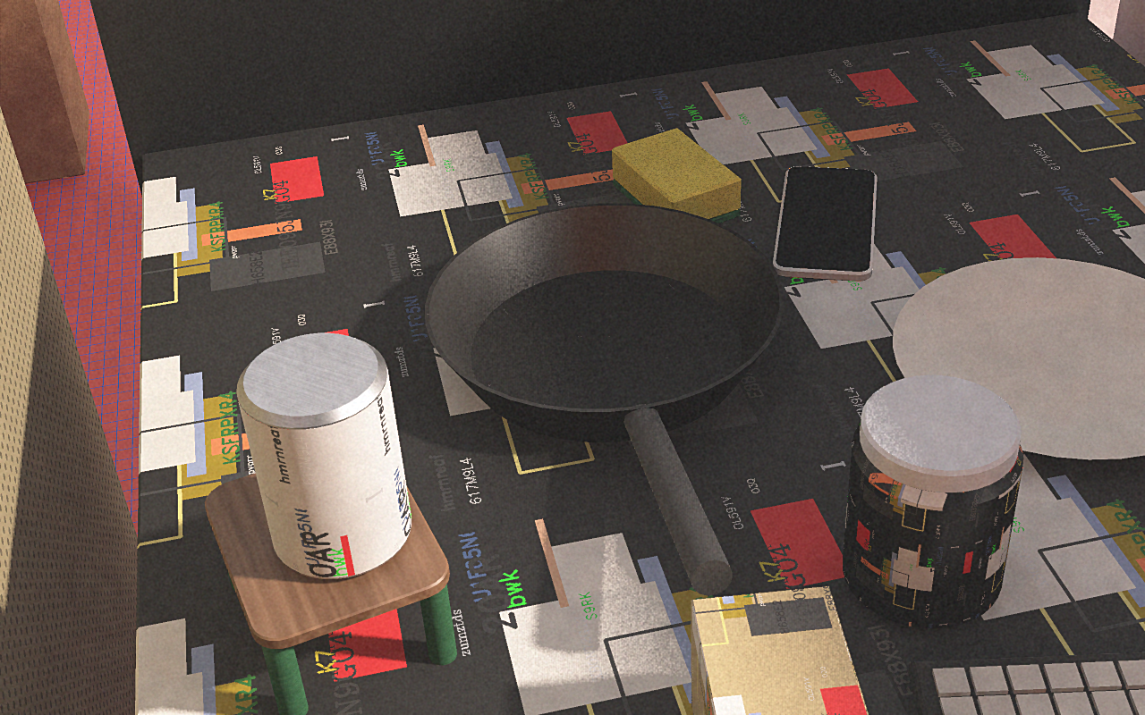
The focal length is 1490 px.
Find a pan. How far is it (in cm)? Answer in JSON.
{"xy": [612, 337], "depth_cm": 103.2}
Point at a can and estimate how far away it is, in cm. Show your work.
Location: (326, 454)
Edge pixels: (301, 335), (358, 575)
Size in the image = sqrt((358 - 301)**2 + (575 - 335)**2) = 247 px
Actual size ~ 12.7 cm
Depth = focal length * actual size / size in the image = 1490 * 12.7 / 247 = 76.6 cm
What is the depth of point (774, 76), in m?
1.33
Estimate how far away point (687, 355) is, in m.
1.01
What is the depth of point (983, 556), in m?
0.78
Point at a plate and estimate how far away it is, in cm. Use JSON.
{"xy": [1039, 349], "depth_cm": 99.7}
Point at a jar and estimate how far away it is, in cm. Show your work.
Location: (931, 500)
Edge pixels: (908, 626), (950, 376)
Size in the image = sqrt((950 - 908)**2 + (626 - 376)**2) = 254 px
Actual size ~ 13.6 cm
Depth = focal length * actual size / size in the image = 1490 * 13.6 / 254 = 79.8 cm
